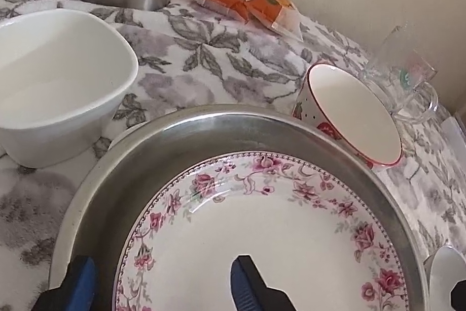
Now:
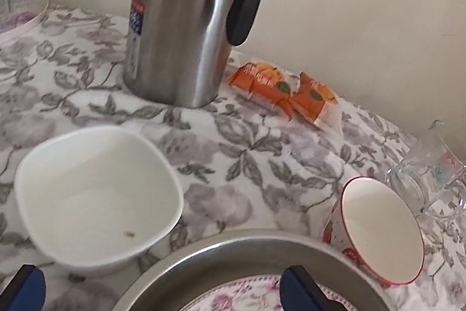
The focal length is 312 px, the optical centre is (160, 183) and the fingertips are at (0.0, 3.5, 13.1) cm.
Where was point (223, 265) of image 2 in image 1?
[195, 149]
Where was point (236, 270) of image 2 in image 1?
[210, 151]
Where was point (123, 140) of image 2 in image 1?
[73, 19]
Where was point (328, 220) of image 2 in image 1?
[296, 104]
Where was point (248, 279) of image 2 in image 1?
[229, 155]
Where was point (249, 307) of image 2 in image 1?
[235, 191]
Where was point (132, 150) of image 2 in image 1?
[82, 29]
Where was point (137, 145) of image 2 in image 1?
[88, 22]
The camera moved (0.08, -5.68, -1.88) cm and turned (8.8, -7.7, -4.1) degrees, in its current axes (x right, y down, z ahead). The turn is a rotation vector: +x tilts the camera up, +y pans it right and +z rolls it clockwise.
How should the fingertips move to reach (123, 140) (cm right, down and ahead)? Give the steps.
Match in image 1: (73, 19)
Lens distortion: too large to triangulate
Depth: about 24.7 cm
Right of the camera = (x - centre x) * depth / focal length = (123 - 160) * 24.7 / 312 = -2.9 cm
Down from the camera = (y - centre y) * depth / focal length = (140 - 183) * 24.7 / 312 = -3.4 cm
Offset = (right, down, depth) - fingertips = (-2.9, -3.4, 24.7) - (0.0, 3.5, 13.1) = (-2.9, -6.9, 11.6) cm
Would closing now pinch that exact spot? no
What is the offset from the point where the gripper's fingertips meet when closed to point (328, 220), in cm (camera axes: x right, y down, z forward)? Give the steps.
Match in image 1: (296, 104)
Lens distortion: too large to triangulate
Depth: about 25.9 cm
Right of the camera: about 15.6 cm
Down from the camera: about 3.5 cm
Offset = (right, down, depth) - fingertips = (15.6, 3.5, 25.9) - (0.0, 3.5, 13.1) = (15.6, 0.0, 12.8) cm
Would closing now pinch that exact spot? no
